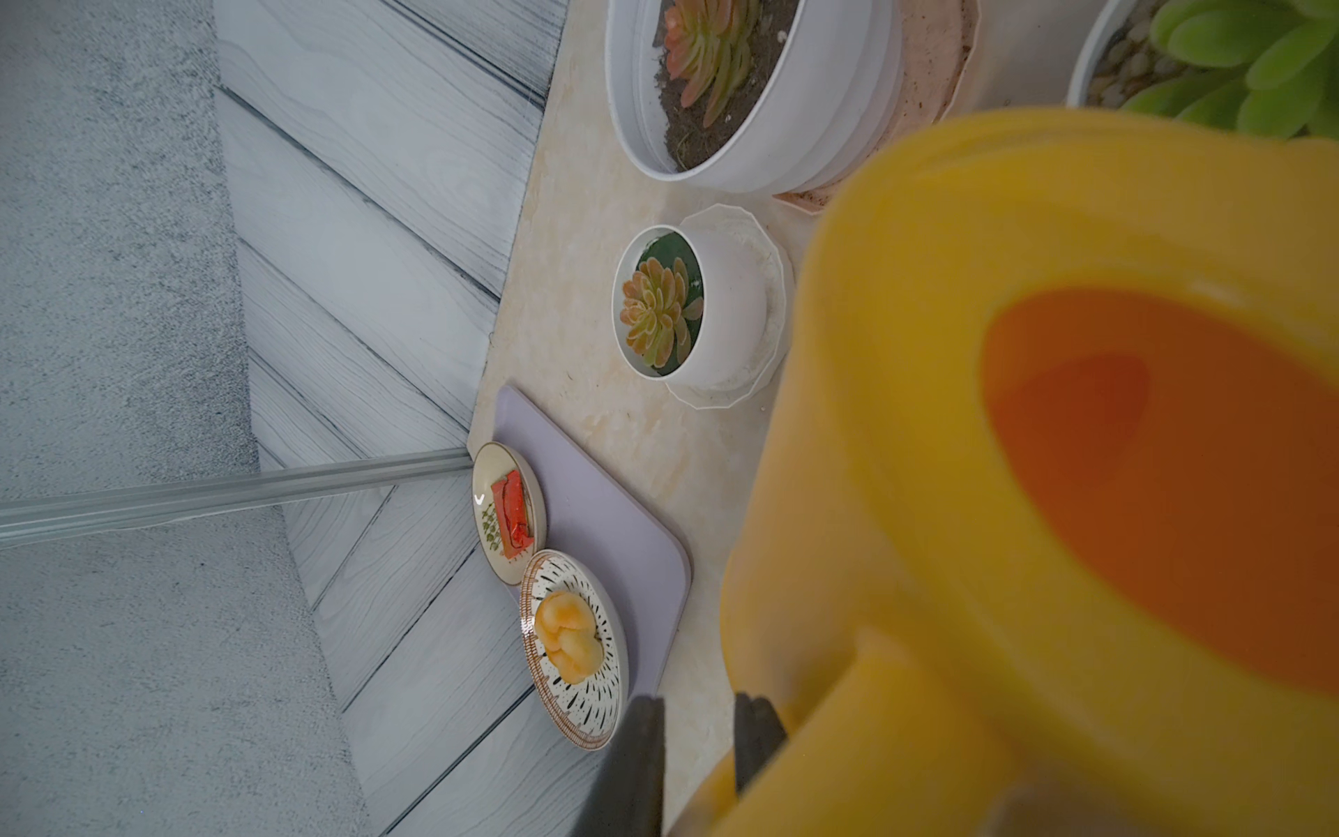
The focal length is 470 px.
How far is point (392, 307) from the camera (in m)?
0.572
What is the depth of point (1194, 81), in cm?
11.8
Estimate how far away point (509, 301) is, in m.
0.556
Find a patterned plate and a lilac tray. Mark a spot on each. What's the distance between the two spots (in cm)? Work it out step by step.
Patterned plate: pixel (583, 707), depth ≈ 53.2 cm
Lilac tray: pixel (602, 527), depth ≈ 47.2 cm
Offset across the image ≈ 20.3 cm
Depth offset = 53.2 − 47.2 = 6.0 cm
Straight-line distance = √(offset across the image² + depth offset²) = √(20.3² + 6.0²) = 21.2 cm
